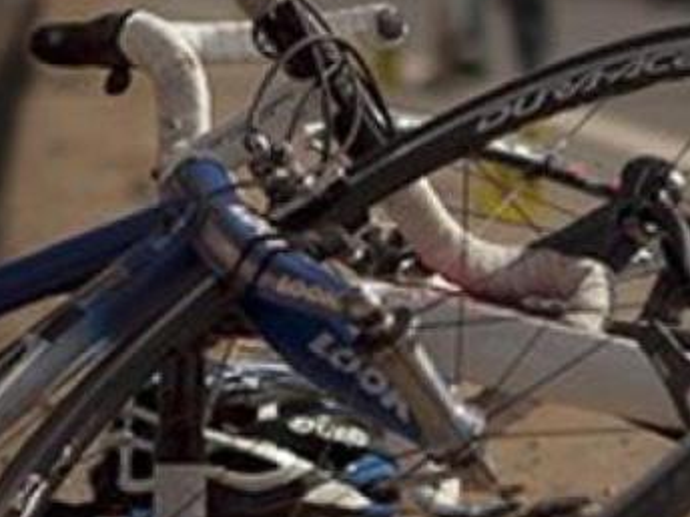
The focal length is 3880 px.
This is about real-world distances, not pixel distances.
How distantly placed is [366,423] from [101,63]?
49cm

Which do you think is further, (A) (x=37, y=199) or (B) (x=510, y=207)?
(A) (x=37, y=199)

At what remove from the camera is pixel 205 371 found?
13.3ft

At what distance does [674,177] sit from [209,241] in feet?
2.15

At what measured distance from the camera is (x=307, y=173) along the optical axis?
416 cm

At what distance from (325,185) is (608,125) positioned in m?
0.61

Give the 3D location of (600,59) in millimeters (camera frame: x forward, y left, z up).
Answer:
(4129, -271, 212)

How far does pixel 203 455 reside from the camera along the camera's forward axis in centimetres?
411

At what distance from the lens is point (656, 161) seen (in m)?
4.34

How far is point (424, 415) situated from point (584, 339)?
25 cm

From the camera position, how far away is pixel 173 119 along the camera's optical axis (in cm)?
415

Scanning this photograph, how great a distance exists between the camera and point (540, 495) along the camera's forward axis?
5.06 m

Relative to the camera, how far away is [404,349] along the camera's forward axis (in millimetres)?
3848

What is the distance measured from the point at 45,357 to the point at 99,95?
12.0 metres

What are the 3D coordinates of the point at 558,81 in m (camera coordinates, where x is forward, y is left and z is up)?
(4.16, -0.23, 0.19)

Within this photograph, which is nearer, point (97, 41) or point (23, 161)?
point (97, 41)

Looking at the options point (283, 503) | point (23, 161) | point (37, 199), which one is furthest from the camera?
point (23, 161)

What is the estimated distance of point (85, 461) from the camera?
419 centimetres

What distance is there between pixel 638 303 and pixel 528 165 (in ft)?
1.36

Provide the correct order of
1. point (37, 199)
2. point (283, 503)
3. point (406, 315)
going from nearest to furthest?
point (406, 315), point (283, 503), point (37, 199)

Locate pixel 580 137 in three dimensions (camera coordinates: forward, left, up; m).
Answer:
(4.63, -0.28, 0.14)

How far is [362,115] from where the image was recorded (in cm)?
424
